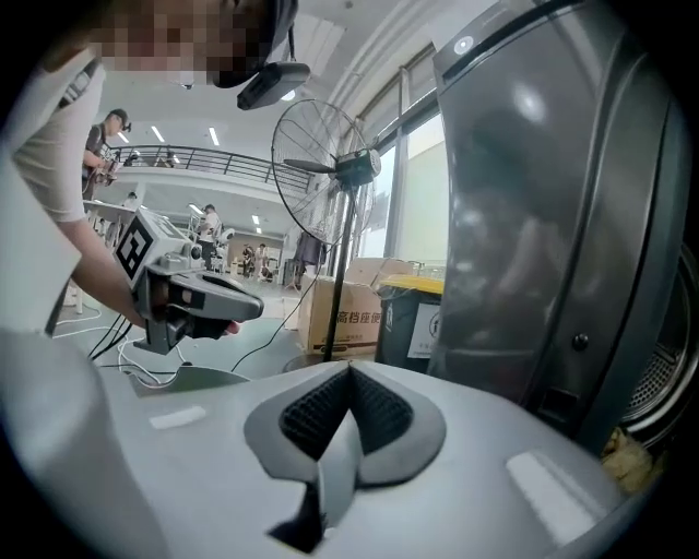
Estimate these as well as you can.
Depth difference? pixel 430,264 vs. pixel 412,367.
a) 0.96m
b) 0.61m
b)
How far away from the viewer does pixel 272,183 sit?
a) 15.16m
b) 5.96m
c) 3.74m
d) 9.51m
c)
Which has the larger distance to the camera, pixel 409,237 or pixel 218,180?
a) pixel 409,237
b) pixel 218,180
b)
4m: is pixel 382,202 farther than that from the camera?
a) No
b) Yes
a)
